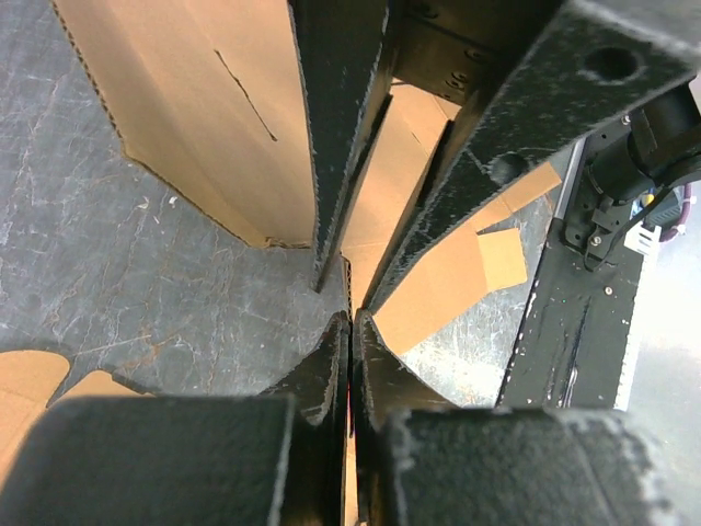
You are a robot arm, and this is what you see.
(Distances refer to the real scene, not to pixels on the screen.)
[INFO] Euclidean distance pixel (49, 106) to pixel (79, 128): 0.034 m
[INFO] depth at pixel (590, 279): 0.452 m
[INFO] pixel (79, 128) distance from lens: 0.390 m
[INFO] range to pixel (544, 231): 0.461 m
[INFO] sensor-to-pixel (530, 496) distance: 0.029 m
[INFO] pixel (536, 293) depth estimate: 0.438 m
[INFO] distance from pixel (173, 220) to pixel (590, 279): 0.422 m
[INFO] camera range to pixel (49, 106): 0.390 m
